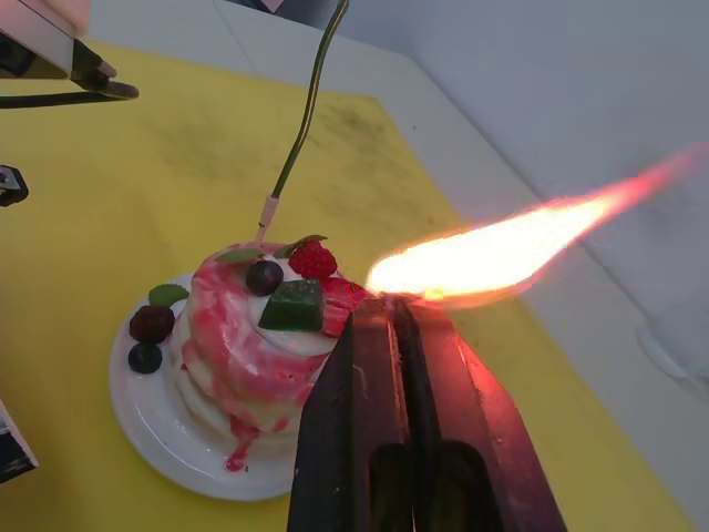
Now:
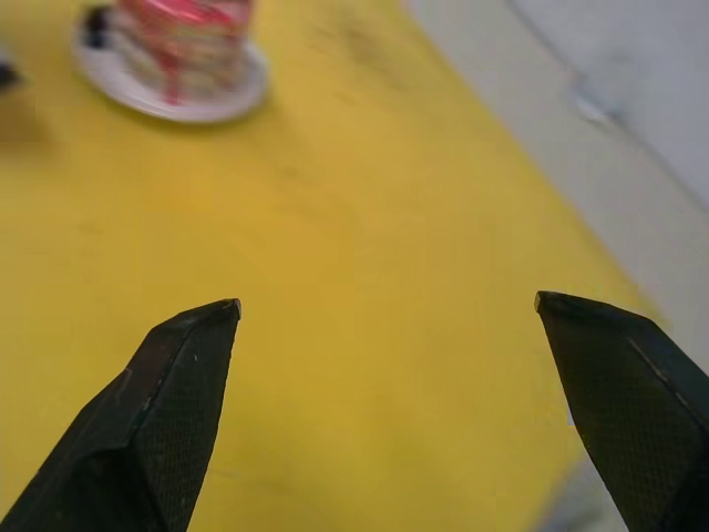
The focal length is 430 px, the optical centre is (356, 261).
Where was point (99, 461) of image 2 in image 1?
on the gripper
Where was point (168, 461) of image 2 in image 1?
on the gripper
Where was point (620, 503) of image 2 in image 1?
on the gripper
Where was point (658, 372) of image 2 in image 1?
on the gripper
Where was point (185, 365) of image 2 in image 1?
on the gripper
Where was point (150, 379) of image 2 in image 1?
on the gripper
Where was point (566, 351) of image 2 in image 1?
on the gripper
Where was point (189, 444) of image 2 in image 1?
on the gripper
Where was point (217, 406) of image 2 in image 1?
on the gripper
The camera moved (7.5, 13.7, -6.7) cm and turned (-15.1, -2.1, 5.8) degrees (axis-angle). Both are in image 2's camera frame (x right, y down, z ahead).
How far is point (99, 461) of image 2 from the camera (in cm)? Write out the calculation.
Match in image 1: it moves with the camera, so can't triangulate
Estimated depth ≈ 5.5 cm
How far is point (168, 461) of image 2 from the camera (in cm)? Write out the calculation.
Match in image 1: it moves with the camera, so can't triangulate
Estimated depth ≈ 6.5 cm
